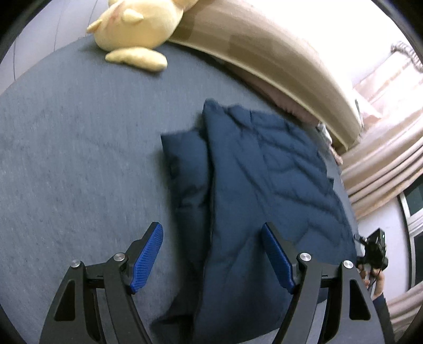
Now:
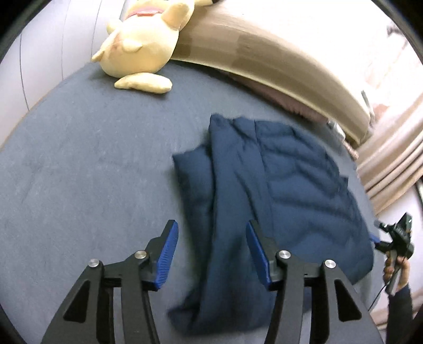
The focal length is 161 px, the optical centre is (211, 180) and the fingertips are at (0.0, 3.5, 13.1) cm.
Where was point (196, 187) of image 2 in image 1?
[187, 174]
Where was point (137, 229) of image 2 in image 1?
[114, 221]
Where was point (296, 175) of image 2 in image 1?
[294, 170]
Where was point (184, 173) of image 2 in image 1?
[174, 157]
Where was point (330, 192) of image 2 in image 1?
[324, 191]
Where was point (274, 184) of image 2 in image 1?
[274, 177]
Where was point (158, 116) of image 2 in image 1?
[148, 94]
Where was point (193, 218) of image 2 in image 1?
[183, 211]
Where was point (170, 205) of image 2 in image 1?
[154, 194]
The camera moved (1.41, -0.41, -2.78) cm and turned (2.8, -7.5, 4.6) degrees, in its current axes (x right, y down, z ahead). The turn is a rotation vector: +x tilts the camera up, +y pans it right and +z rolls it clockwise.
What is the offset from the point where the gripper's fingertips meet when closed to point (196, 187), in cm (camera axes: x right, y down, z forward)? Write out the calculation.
In image 1: (187, 174)
Lens distortion: small
Without the rotation = (187, 174) rotated by (-2.8, 7.5, -4.6) degrees = (208, 183)
Shift in x = 208 - 196 = 12 px
Pixels from centre = 208 - 211 = -3 px
Depth = (focal length × move right - pixels from centre × move ahead) / shift = (161 × 1.41 - (-3) × (-2.78)) / 12 = (227.01 - 8.34) / 12 = 218.67 / 12 = 18.2 cm
Right of the camera = (x - centre x) × depth / focal length = (196 - 211) × 18.2 / 161 = -1.7 cm
Down from the camera = (y - centre y) × depth / focal length = (187 - 180) × 18.2 / 161 = 0.8 cm
Offset = (right, down, depth) - fingertips = (-1.7, 0.8, 18.2) - (0.0, 3.5, 13.1) = (-1.7, -2.7, 5.1) cm
Between the fingers? no
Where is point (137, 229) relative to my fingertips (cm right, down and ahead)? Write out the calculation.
In image 1: (114, 221)
Lens distortion: too large to triangulate
Estimated depth ≈ 15.2 cm
Right of the camera ≈ -7.8 cm
Down from the camera ≈ 5.2 cm
Offset = (right, down, depth) - fingertips = (-7.8, 5.2, 15.2) - (0.0, 3.5, 13.1) = (-7.8, 1.7, 2.1) cm
Between the fingers? no
